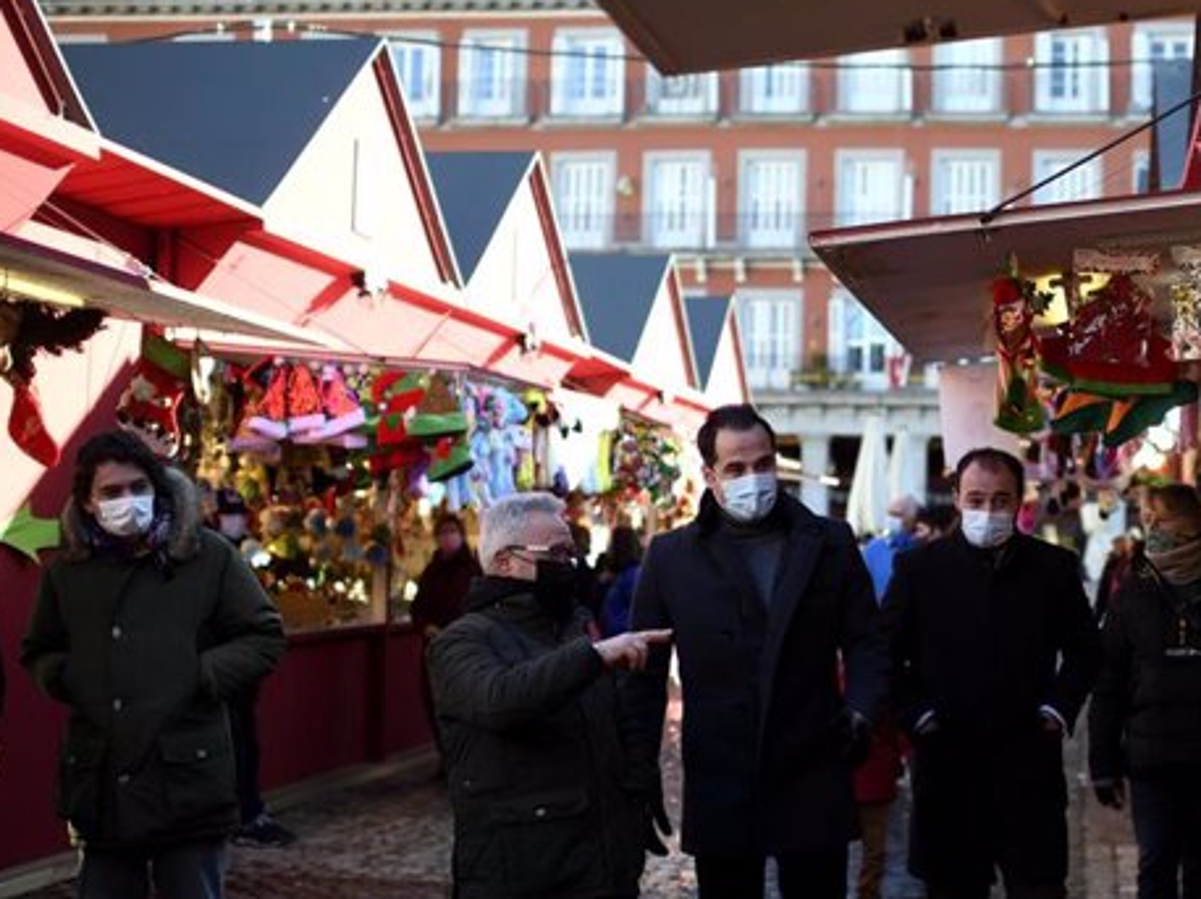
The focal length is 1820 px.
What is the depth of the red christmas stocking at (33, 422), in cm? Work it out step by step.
Edges: (12, 384), (49, 469)
True size ≈ 43.3 cm
Size in pixels = √((49 - 12)² + (469 - 384)²) = 93 px
Depth = focal length × true size / size in pixels = 1820 × 43.3 / 93 = 847.4 cm
